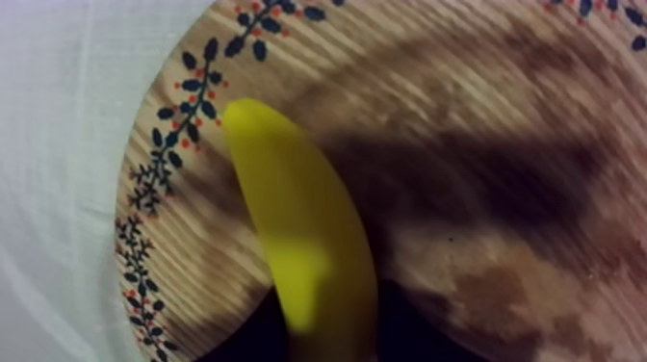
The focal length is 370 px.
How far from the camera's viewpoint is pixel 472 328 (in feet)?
0.478

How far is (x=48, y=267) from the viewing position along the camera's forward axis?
0.235m

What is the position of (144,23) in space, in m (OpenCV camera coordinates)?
(-0.091, -0.082, 0.161)

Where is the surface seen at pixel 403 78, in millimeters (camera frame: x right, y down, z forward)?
(29, -39, 130)

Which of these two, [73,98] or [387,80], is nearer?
[387,80]

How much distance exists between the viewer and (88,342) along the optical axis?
24.2 cm

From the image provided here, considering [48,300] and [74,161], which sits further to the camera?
[48,300]

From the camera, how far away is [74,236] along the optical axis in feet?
0.706

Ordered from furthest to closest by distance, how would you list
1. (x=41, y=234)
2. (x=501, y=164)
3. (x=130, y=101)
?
(x=41, y=234) → (x=130, y=101) → (x=501, y=164)

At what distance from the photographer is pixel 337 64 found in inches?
5.31

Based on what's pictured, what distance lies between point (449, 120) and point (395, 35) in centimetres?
3.7

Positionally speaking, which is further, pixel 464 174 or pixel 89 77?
pixel 89 77

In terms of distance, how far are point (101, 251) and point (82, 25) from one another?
0.143 metres

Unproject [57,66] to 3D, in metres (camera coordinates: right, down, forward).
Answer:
(-0.172, -0.076, 0.187)

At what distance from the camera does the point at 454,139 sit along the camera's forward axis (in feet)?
0.427

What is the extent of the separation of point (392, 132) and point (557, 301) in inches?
4.11

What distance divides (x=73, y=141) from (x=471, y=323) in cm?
24.5

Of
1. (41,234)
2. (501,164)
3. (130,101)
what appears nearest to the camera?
(501,164)

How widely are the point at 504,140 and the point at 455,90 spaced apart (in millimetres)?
26

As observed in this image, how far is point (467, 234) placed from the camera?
5.40 inches

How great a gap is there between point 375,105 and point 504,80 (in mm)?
50

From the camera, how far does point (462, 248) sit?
0.456 feet

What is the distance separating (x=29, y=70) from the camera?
19.6 cm
